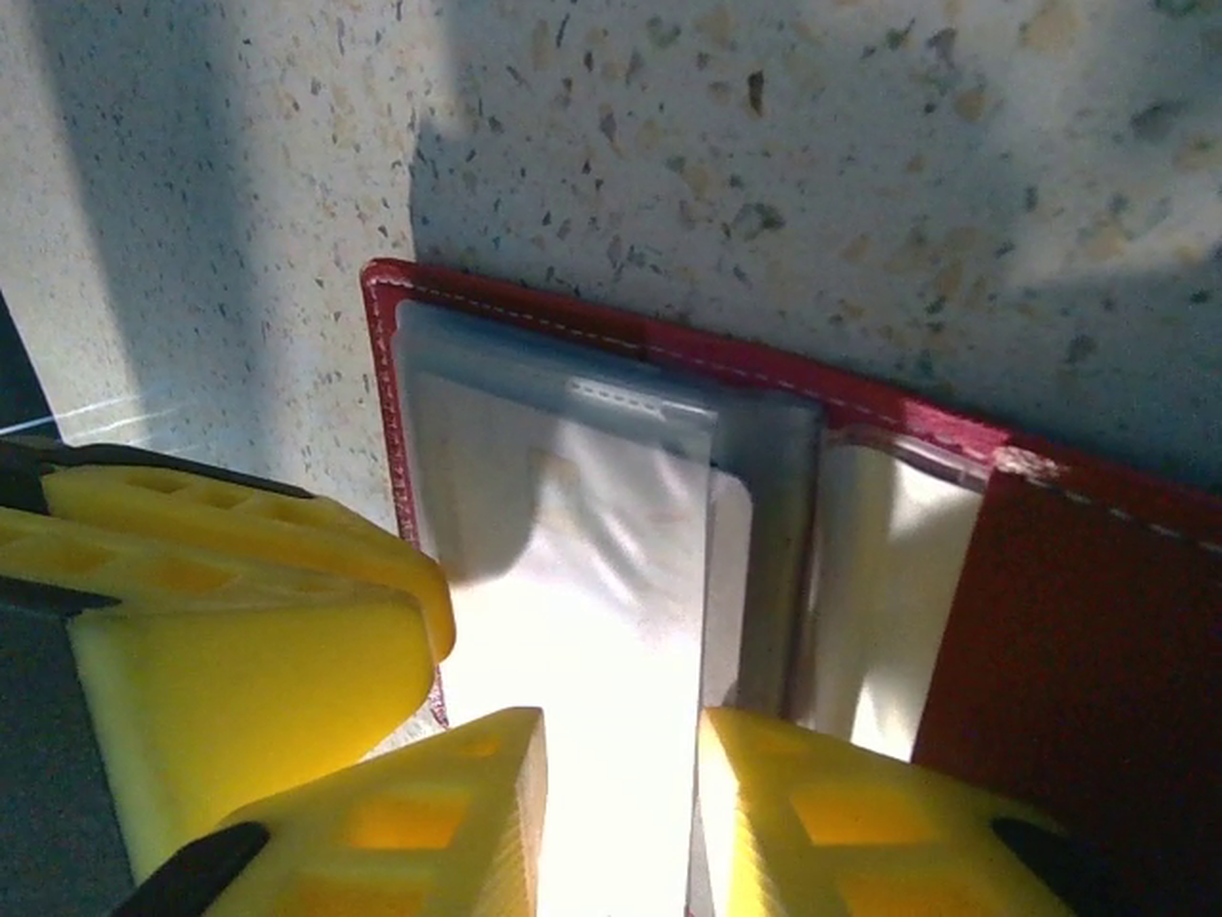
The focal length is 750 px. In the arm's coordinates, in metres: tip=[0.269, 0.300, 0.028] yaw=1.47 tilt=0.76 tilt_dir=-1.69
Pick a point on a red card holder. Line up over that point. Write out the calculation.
Red card holder: pixel (1075, 702)
Spot straight below the gripper: (657, 717)
Gap right in the picture: about 0.042 m
Gap up in the picture: about 0.023 m
Picture right, in the arm's axes = (cos(yaw), sin(yaw)) = (cos(1.47), sin(1.47)) = (0.101, 0.995)
Picture up, in the arm's axes = (-sin(yaw), cos(yaw)) = (-0.995, 0.101)
Move = gap right * picture right + gap up * picture up = 0.042 * (0.101, 0.995) + 0.023 * (-0.995, 0.101) = (-0.019, 0.044) m
Goal = tip + move = (0.269, 0.300) + (-0.019, 0.044) = (0.250, 0.344) m
Length of the move = sqrt((-0.019)^2 + 0.044^2) = 0.048 m
Lined up before moving (within 0.02 m)? 0.048 >= 0.02, so no
